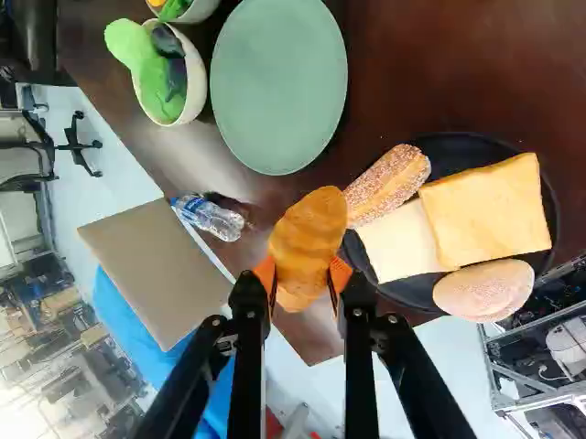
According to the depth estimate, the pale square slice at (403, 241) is 31.5 cm from the camera.
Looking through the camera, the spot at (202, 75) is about 38.0 cm away.
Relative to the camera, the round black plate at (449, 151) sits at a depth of 27.0 cm.
